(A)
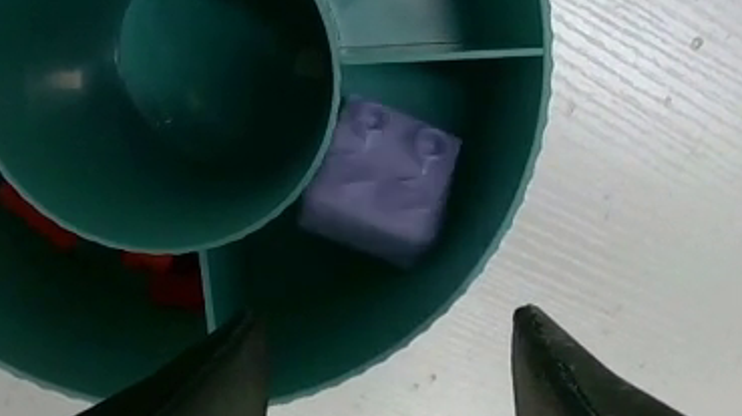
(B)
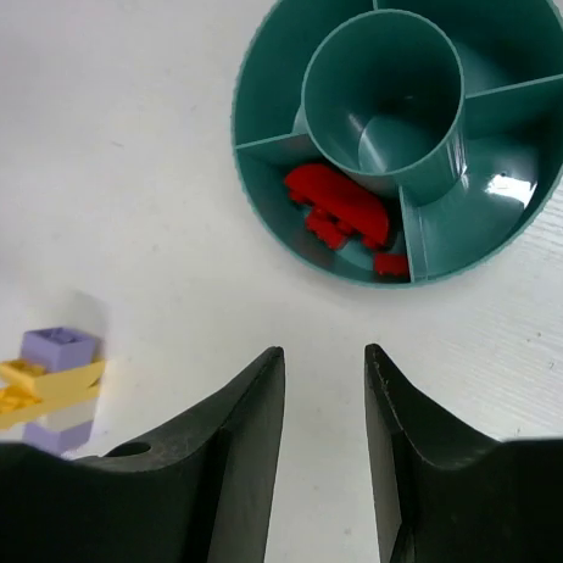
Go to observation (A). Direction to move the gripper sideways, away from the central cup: right.
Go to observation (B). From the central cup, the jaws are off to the left as seen in the photo.
